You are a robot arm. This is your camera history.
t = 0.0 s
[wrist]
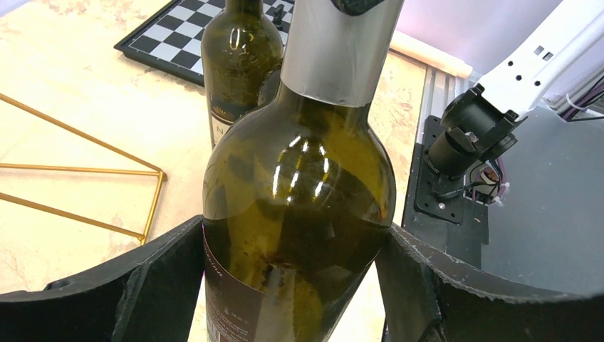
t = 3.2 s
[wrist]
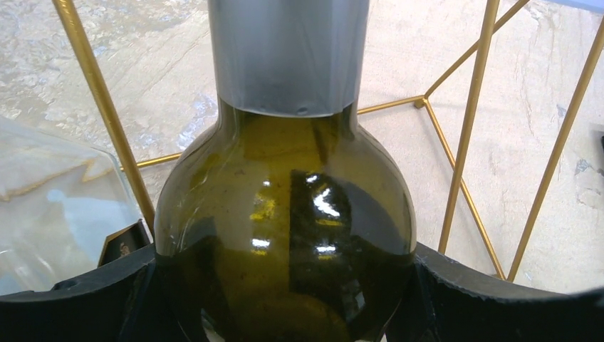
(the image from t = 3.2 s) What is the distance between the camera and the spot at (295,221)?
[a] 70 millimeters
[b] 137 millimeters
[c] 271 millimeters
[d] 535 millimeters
a
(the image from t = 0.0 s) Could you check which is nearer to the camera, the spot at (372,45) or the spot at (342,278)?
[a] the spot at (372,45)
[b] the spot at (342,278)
a
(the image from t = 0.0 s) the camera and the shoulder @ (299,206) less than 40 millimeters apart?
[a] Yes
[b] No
b
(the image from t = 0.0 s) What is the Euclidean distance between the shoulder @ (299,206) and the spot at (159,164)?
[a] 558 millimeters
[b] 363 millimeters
b
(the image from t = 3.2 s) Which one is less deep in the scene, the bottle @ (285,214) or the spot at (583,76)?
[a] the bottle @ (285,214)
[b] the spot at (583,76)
a
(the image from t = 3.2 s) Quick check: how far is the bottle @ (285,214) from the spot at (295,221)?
3 millimeters
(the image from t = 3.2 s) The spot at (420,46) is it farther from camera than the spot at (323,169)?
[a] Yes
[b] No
a
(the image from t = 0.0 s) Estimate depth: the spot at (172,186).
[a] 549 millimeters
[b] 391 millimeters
b
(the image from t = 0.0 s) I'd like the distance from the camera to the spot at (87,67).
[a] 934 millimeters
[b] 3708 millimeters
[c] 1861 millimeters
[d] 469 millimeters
d
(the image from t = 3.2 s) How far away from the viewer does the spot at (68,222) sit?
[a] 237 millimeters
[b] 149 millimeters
a
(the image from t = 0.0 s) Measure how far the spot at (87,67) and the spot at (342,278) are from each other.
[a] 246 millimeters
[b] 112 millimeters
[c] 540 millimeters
c
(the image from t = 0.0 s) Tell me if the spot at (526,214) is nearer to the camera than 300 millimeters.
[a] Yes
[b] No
b
